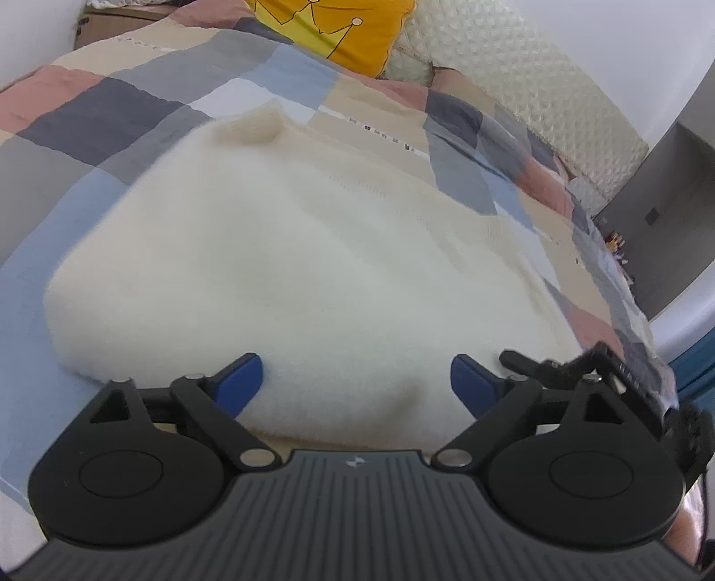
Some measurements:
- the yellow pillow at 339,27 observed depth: 30.8 inches.
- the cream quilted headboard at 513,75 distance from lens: 37.2 inches.
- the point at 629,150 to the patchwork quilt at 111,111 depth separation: 28.8 inches.
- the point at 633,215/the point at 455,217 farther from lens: The point at 633,215.
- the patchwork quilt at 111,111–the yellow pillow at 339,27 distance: 30.4 inches.
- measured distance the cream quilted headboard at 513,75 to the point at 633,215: 38.5 inches.
